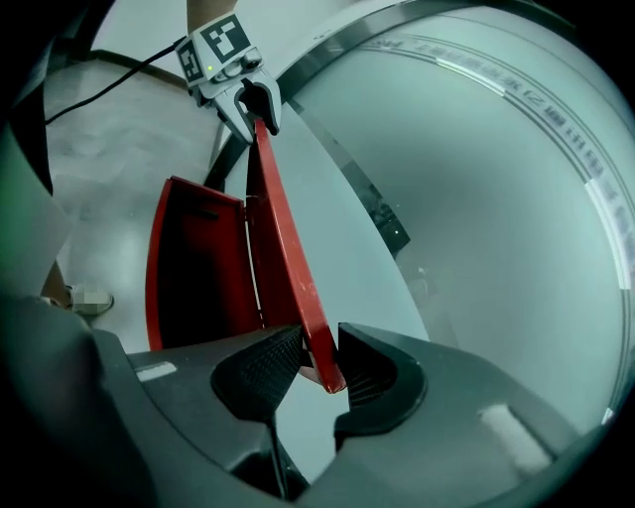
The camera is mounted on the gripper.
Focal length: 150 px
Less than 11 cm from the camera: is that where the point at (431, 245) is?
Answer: no
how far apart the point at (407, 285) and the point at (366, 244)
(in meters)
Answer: about 0.104 m
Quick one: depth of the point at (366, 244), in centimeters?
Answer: about 27.8 cm
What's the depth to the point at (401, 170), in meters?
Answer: about 0.246 m
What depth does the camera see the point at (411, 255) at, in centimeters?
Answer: about 23.2 cm
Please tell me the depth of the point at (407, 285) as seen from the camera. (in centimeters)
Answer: about 23.0 cm
